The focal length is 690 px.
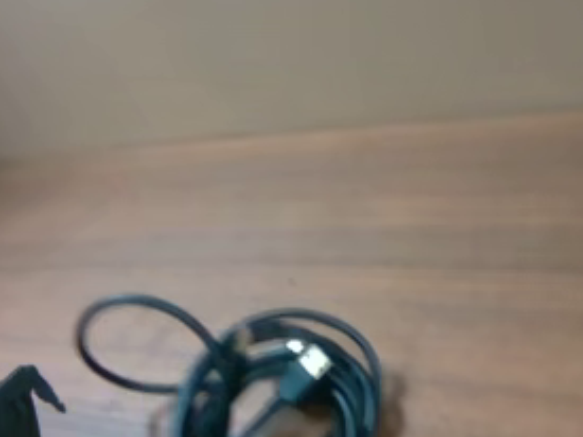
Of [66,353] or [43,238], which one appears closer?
[66,353]

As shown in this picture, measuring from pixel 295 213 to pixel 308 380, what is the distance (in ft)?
0.817

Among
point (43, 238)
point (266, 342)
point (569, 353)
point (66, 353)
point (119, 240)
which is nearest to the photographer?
point (569, 353)

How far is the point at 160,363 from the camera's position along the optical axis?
1.578 feet

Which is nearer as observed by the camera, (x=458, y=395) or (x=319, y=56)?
(x=458, y=395)

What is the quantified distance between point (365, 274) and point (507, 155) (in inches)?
6.92

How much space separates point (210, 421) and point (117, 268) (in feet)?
0.924

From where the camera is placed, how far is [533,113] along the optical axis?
0.610 metres

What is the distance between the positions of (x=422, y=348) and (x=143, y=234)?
0.344m

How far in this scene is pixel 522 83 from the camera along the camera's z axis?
0.603 meters

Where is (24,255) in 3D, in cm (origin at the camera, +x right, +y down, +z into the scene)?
(-25.8, 3.5, 71.2)

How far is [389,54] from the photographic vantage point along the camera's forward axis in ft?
2.137

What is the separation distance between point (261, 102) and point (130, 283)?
0.265m

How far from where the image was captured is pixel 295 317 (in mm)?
465

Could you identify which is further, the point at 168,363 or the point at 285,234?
the point at 285,234

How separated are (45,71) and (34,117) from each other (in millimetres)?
85

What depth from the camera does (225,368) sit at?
1.247 ft

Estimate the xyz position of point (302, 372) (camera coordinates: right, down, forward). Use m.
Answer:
(0.007, 0.080, 0.368)

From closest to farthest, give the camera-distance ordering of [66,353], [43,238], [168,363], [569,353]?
[569,353] → [168,363] → [66,353] → [43,238]

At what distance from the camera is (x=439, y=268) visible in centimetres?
46.3

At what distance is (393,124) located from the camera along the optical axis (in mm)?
694

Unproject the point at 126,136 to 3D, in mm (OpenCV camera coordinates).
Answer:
(-205, -104, 892)

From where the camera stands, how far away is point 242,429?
0.397 metres
